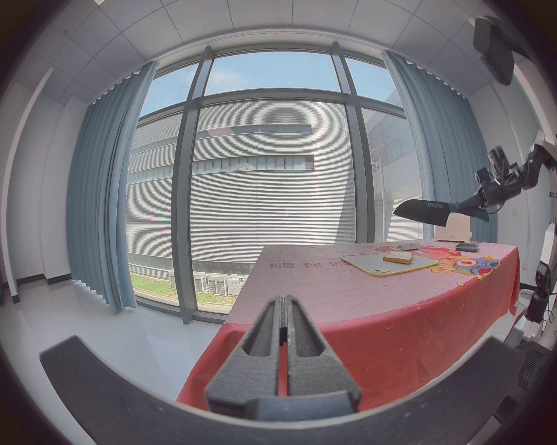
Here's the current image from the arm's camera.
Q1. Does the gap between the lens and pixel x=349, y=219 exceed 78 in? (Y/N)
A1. N

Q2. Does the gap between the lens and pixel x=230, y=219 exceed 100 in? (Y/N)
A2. N

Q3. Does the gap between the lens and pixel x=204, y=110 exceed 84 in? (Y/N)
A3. N

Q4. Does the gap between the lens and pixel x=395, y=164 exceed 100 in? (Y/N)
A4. N

